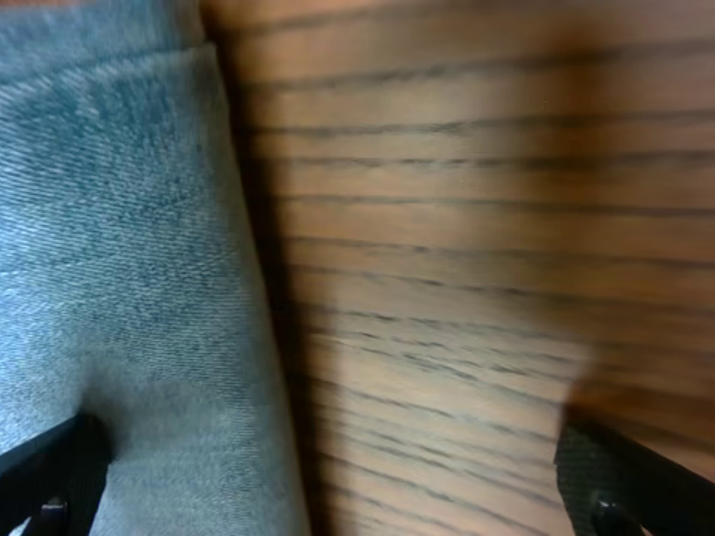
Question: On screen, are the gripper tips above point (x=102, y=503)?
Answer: Yes

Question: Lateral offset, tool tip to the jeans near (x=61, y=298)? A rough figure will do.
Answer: Left by 54 millimetres

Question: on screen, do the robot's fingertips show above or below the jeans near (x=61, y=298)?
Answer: Below

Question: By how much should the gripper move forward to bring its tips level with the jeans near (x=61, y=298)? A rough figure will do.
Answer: About 12 millimetres

